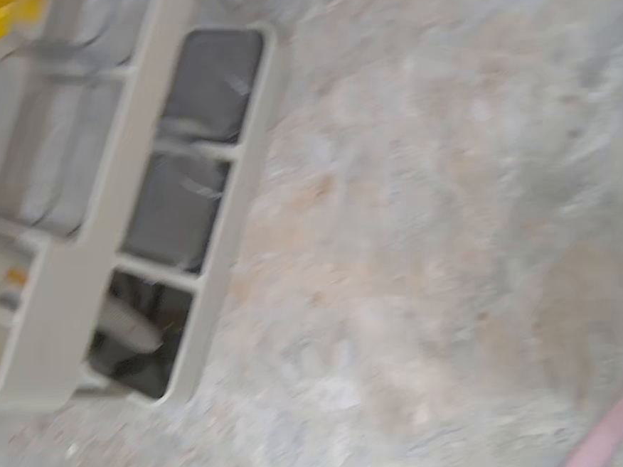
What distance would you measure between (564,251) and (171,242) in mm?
224

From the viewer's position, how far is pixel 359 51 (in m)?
0.306

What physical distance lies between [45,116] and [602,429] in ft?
1.011

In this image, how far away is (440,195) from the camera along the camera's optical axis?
10.06 inches

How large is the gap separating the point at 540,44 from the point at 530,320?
5.37 inches

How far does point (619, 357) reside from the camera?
194 millimetres

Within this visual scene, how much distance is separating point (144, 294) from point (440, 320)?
0.621ft

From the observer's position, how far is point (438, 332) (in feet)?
0.774

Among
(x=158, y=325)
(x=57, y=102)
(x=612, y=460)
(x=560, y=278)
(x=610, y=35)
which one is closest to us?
(x=612, y=460)

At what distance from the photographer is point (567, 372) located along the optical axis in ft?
0.664

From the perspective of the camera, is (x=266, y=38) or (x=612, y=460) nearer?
(x=612, y=460)

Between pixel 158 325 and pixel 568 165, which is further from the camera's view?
pixel 158 325

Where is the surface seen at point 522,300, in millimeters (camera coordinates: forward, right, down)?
(221, 103, 31)

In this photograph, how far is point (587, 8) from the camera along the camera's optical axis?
245mm

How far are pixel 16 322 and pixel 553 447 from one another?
0.235 meters

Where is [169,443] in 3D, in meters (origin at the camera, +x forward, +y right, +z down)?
(0.298, -0.087, 0.124)

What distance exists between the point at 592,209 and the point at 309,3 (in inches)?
8.62

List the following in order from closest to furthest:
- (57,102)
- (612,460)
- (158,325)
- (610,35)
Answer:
(612,460) < (610,35) < (57,102) < (158,325)

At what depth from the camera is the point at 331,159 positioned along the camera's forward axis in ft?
0.967

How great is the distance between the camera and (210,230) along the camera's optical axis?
300 millimetres

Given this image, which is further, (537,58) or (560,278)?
(537,58)

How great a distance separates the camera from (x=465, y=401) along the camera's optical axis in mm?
220

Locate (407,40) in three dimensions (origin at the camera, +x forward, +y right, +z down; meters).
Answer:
(0.292, 0.058, -0.104)
